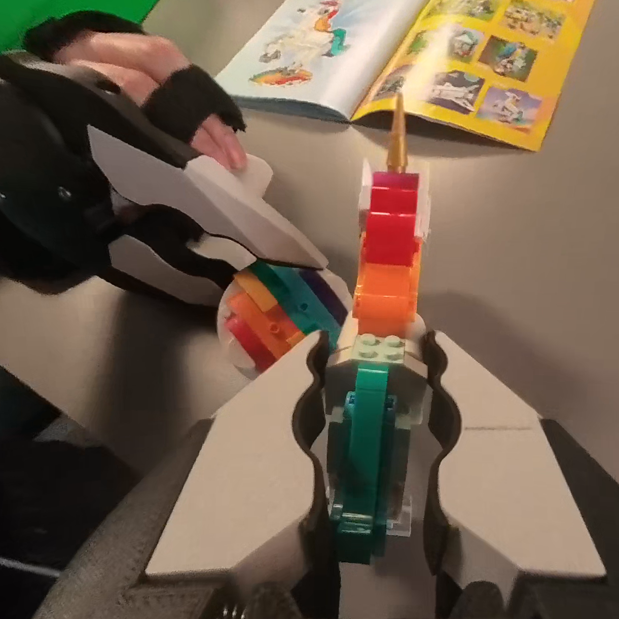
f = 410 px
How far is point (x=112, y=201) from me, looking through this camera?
0.23 m
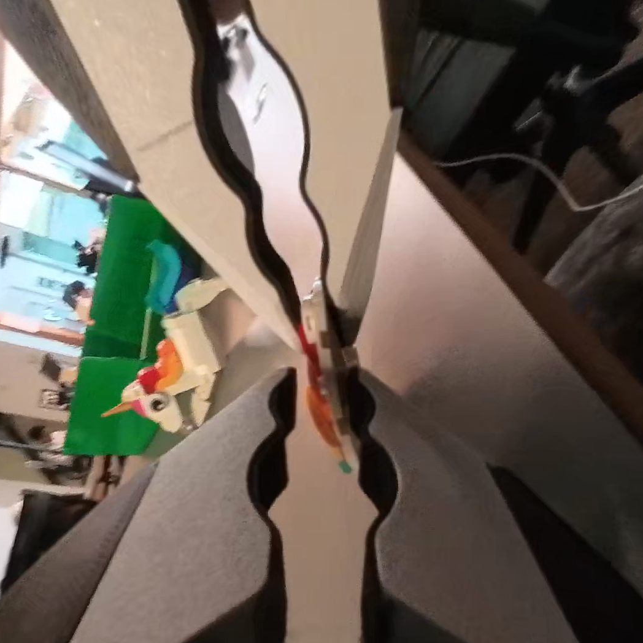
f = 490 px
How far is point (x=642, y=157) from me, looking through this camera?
1.02 m
